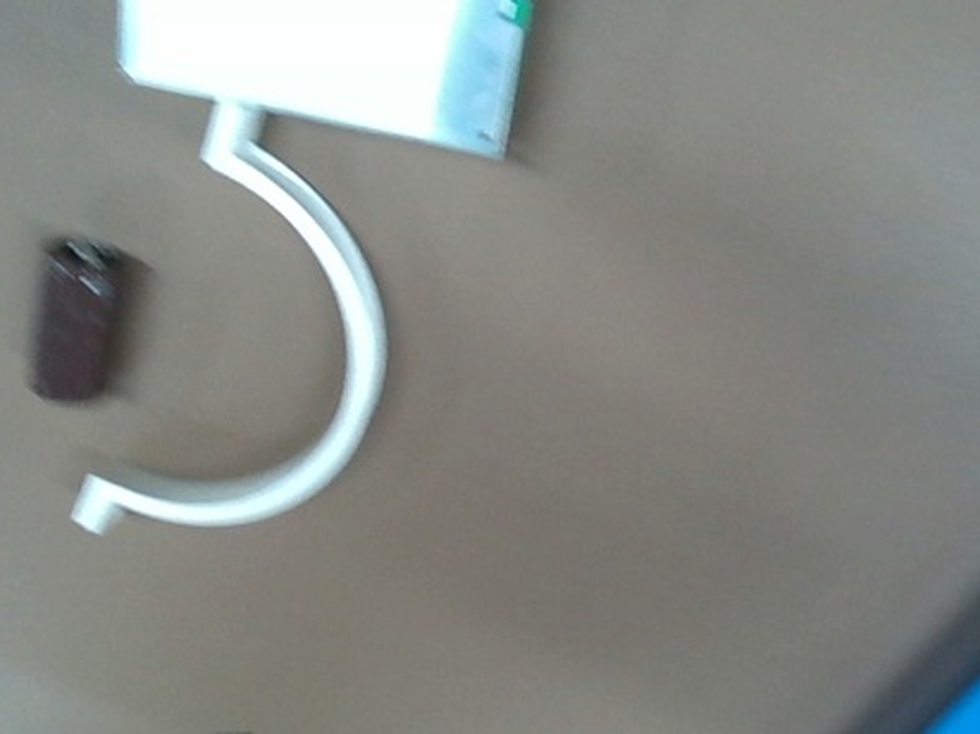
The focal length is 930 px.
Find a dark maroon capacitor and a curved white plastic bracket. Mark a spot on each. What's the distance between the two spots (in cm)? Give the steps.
Dark maroon capacitor: at (79, 303), depth ≈ 35.8 cm
Curved white plastic bracket: at (115, 489), depth ≈ 39.3 cm
Offset in the image plane ≈ 7.5 cm
Depth offset = 39.3 − 35.8 = 3.5 cm
Straight-line distance = √(offset in the image plane² + depth offset²) = √(7.5² + 3.5²) = 8.3 cm
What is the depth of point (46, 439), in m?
0.408
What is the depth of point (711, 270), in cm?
38.1
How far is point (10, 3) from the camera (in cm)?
33.5
